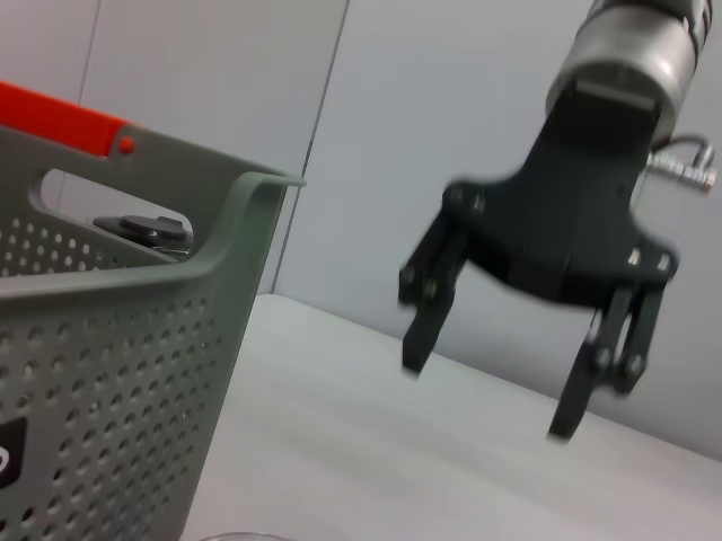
the depth at the point at <129, 225>?
1. 274.1 centimetres
2. 84.8 centimetres
3. 152.5 centimetres
4. 47.2 centimetres
4. 47.2 centimetres
How far off is the point at <296, 458> from the point at <606, 462>?
1. 31.5 centimetres
2. 150.0 centimetres
3. 68.7 centimetres
1. 31.5 centimetres
What depth would a depth sensor at the camera report for the point at <296, 458>?
1. 100.9 centimetres
2. 46.1 centimetres
2. 46.1 centimetres
Compute the depth of the point at <380, 450> in camera coordinates.
1. 51.0 centimetres
2. 76.8 centimetres
1. 51.0 centimetres
Which is the far one, the point at <606, 462> or the point at <108, 503>?
1. the point at <606, 462>
2. the point at <108, 503>
1. the point at <606, 462>
What is the direct line distance between the point at <380, 450> and the point at <108, 503>?
1. 49.1 centimetres
2. 85.8 centimetres
3. 28.2 centimetres
3. 28.2 centimetres
